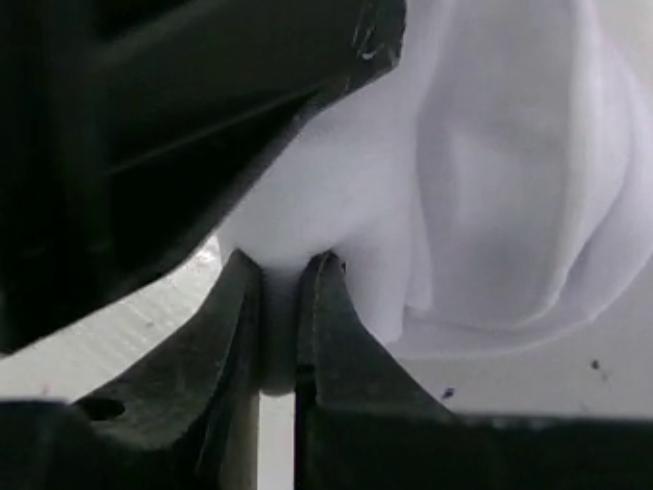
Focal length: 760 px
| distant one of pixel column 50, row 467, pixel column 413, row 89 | pixel column 413, row 89 |
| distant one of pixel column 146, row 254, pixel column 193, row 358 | pixel column 193, row 358 |
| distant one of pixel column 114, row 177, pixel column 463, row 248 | pixel column 463, row 248 |
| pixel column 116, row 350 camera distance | 19 centimeters |
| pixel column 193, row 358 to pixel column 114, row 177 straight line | 3 centimeters |
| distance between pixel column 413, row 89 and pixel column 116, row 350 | 10 centimeters |
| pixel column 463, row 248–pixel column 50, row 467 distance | 14 centimeters |
